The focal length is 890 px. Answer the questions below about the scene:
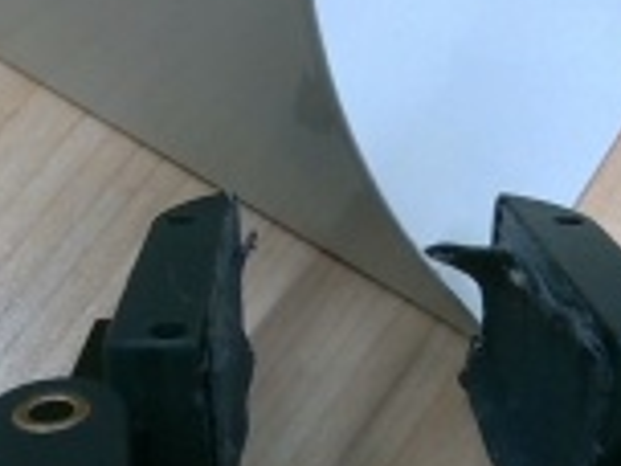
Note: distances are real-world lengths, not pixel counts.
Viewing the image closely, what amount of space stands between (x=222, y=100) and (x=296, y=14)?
0.063 feet

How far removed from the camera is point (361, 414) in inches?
4.13

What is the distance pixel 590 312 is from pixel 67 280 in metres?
0.068

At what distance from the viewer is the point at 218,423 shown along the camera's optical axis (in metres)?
0.069

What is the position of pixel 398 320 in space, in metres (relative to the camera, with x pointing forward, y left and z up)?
(0.112, -0.011, -0.011)

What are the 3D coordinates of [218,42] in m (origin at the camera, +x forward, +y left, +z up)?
(0.089, 0.009, 0.019)

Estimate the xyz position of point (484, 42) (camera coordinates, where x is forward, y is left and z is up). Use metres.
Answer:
(0.138, -0.026, 0.029)

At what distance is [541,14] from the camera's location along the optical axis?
5.58 inches

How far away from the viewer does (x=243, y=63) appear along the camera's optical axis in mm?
90

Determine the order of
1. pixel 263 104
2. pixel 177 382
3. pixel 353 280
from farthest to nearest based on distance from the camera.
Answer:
pixel 353 280, pixel 263 104, pixel 177 382

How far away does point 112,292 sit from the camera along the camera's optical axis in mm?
111

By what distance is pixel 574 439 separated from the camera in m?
0.069

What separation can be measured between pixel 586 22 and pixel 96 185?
8.0 centimetres

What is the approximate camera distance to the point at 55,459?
2.28 inches

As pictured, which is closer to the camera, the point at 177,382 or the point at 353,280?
the point at 177,382

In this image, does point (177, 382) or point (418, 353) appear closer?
point (177, 382)

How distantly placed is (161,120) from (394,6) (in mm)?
48

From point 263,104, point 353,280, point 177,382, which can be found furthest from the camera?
point 353,280

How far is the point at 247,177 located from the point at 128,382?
0.046 metres

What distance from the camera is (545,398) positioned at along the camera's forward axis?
7.5 cm

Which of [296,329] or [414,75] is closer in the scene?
[296,329]

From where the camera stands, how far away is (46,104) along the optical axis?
12.6 centimetres

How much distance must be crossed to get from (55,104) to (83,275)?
0.028 meters
